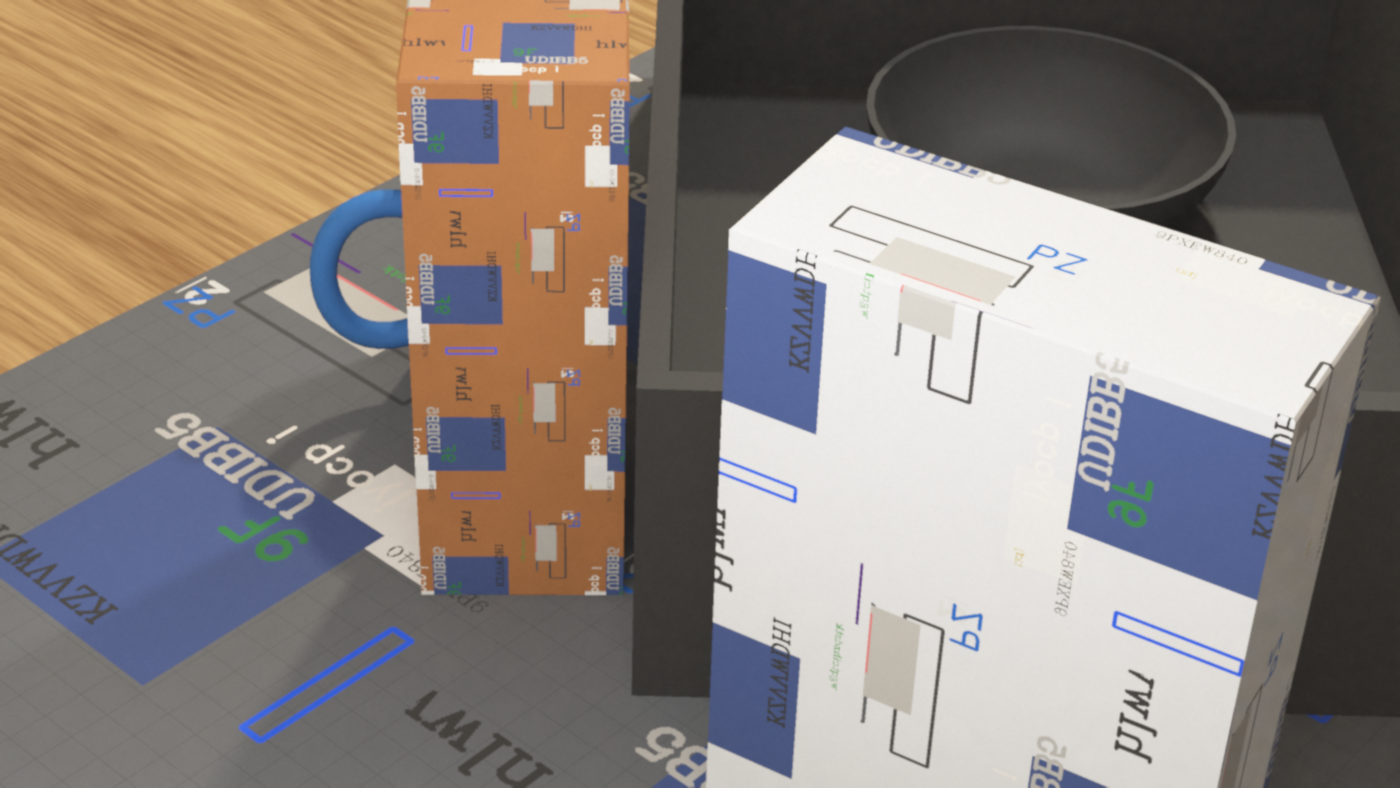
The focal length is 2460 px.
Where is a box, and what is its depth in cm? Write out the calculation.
Location: (517, 290)
Endpoints: (407, 297), (626, 297)
Size in pixels = 626 − 407 = 219 px
Actual size ≈ 6.6 cm
Distance = focal length × actual size ÷ size in pixels = 2460 × 6.6 ÷ 219 = 74.1 cm
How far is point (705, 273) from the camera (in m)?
0.967
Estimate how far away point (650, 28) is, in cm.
244.0
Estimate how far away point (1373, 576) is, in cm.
74.4
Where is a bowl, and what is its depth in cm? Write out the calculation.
Location: (1061, 116)
Endpoints: (898, 56), (1228, 161)
Size in pixels = √((1228 − 898)² + (161 − 56)²) = 346 px
Actual size ≈ 14.8 cm
Distance = focal length × actual size ÷ size in pixels = 2460 × 14.8 ÷ 346 = 105.2 cm
